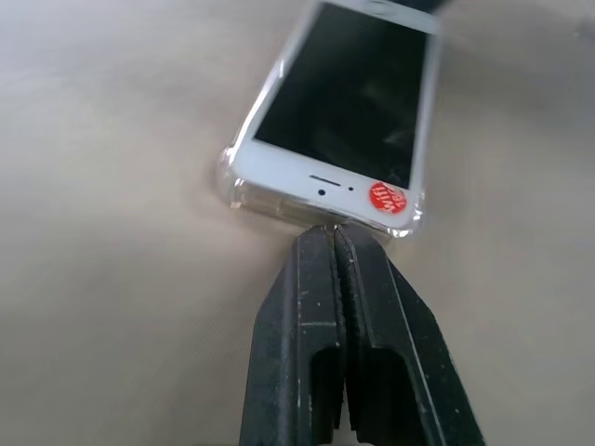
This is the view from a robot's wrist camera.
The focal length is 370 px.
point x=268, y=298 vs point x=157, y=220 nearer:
Point x=268, y=298.
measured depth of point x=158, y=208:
0.105m.
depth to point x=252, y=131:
0.110m.
